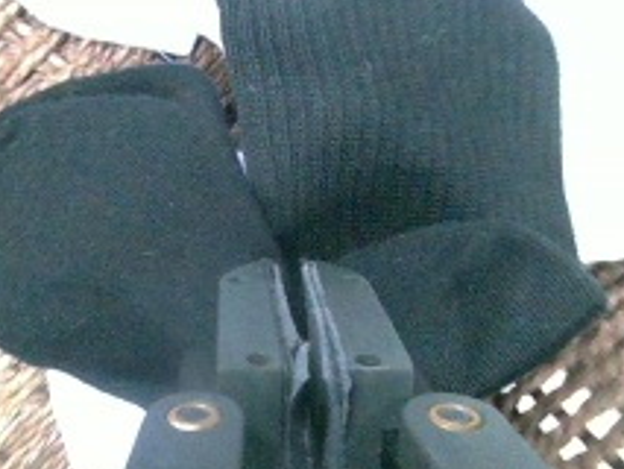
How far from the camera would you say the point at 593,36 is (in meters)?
0.169

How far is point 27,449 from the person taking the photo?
18.2cm

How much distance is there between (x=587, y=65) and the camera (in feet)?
0.555

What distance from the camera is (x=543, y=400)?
0.535 ft

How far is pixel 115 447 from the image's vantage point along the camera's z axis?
175mm

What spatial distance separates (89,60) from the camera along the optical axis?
162mm

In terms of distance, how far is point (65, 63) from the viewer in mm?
161
